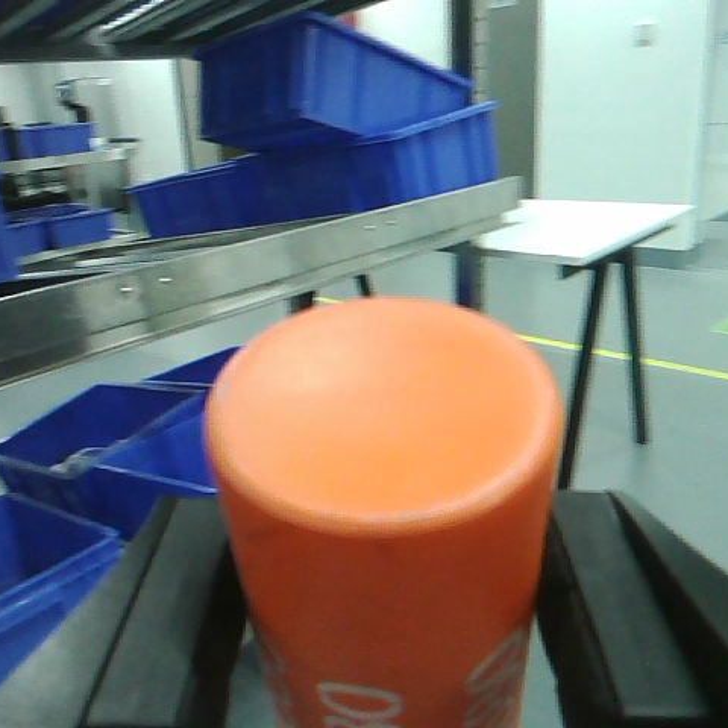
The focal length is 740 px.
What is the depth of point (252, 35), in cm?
124.2
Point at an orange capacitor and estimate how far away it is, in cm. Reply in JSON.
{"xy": [385, 486], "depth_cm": 7.6}
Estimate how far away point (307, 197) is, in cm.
125.6
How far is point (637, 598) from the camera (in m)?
0.088
